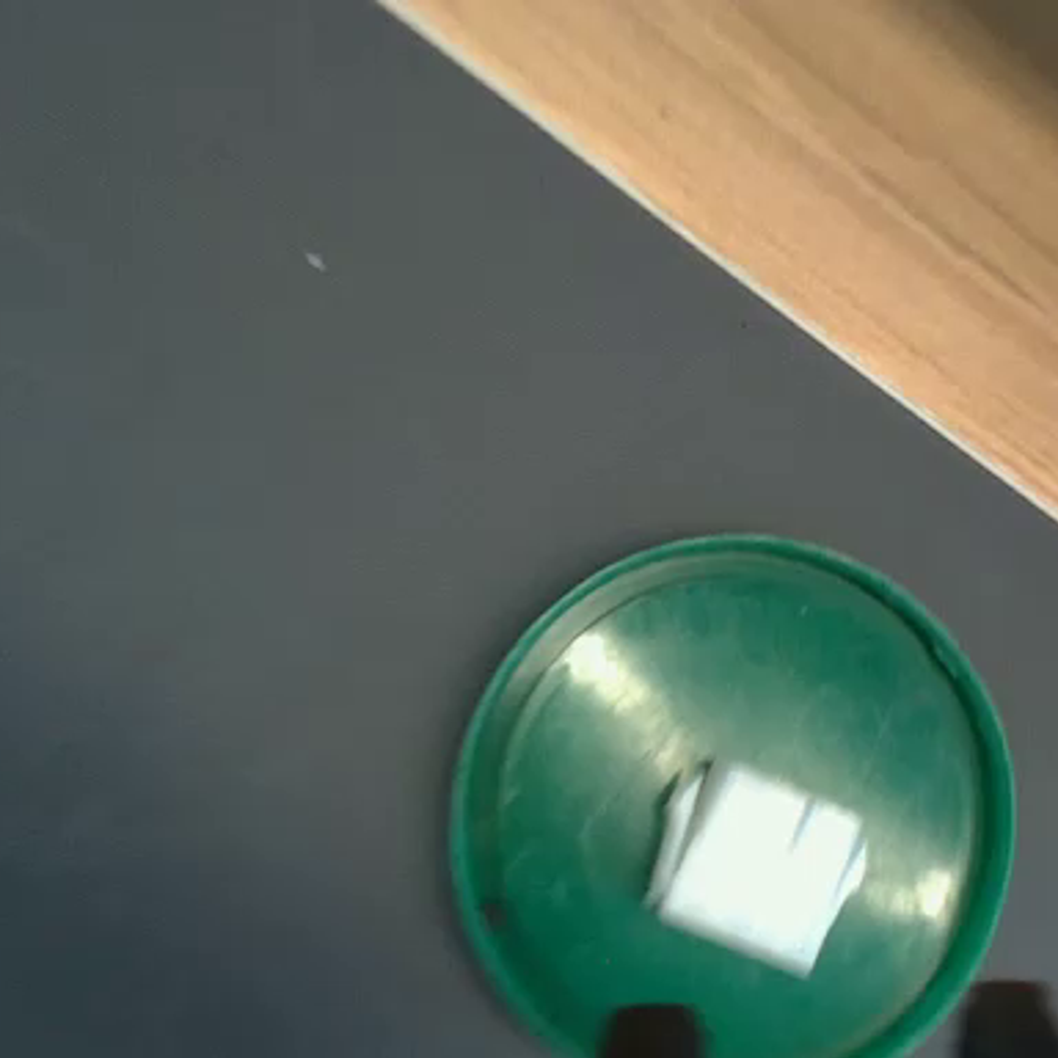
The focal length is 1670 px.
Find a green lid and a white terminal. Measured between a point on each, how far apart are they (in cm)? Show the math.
Green lid: pixel (585, 717), depth ≈ 24.9 cm
White terminal: pixel (759, 869), depth ≈ 24.9 cm
Gap across the image ≈ 3.4 cm
Depth gap = 24.9 - 24.9 = 0.0 cm
Distance = sqrt(gap across the image^2 + depth gap^2) = sqrt(3.4^2 + 0.0^2) = 3.4 cm
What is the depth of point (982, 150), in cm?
26.8
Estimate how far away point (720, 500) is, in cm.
25.6
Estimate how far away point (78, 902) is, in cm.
23.1
